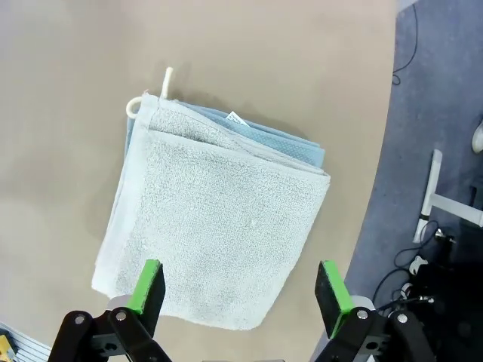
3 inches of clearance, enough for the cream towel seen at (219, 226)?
No
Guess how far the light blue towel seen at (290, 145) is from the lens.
9.0 inches
